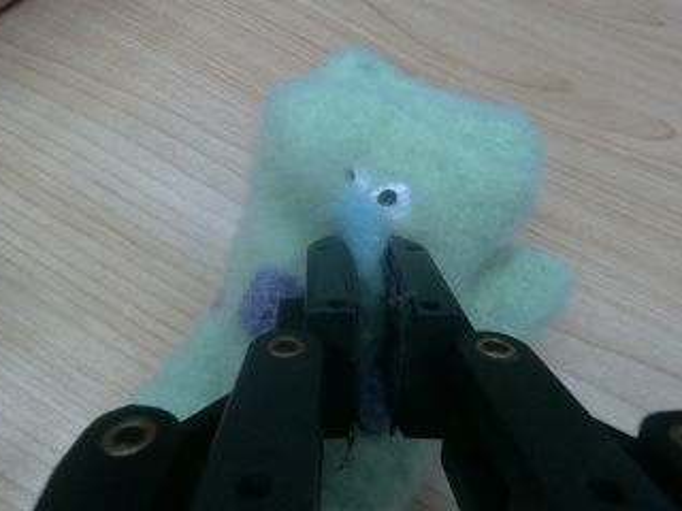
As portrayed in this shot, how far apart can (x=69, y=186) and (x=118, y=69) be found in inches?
2.17

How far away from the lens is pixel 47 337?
0.13 metres

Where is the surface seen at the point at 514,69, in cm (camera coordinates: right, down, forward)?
(7.0, -7.6, 19.2)

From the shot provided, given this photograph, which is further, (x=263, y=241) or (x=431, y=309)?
(x=263, y=241)

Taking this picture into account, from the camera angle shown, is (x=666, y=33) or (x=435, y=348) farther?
(x=666, y=33)

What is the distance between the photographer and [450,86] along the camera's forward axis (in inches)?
7.25

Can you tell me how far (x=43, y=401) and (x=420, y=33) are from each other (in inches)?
7.54

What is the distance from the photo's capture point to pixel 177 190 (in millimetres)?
152

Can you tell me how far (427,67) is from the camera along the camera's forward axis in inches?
7.41

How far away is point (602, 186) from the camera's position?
16.9 centimetres

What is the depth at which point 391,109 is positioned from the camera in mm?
92

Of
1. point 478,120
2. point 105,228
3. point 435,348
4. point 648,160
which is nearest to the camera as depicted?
point 435,348

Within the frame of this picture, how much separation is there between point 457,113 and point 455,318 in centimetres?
4.7

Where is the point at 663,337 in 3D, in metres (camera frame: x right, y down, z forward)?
(0.098, 0.025, 0.145)

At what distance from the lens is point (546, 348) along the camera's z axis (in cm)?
14.0

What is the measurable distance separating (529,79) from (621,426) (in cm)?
13.2

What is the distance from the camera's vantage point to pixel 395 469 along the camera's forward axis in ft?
0.28

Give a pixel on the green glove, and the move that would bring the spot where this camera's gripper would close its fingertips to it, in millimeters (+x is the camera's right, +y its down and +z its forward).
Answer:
[399, 160], offset (8, -25, -22)
